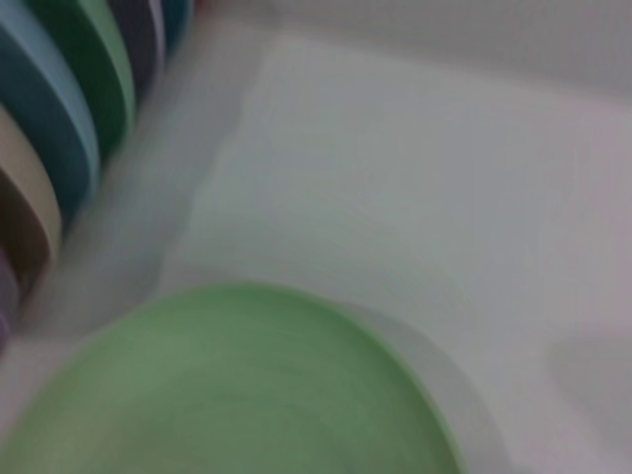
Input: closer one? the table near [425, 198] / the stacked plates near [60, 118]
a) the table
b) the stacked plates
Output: b
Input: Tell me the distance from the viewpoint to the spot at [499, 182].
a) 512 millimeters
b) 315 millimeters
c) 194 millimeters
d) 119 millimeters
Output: b
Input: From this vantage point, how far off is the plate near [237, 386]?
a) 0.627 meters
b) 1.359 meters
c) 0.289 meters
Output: c
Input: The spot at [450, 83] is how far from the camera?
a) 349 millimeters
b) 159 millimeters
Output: a
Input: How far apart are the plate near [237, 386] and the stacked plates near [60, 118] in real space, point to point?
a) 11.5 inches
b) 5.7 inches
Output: b
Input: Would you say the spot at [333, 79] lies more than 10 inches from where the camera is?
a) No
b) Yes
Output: b
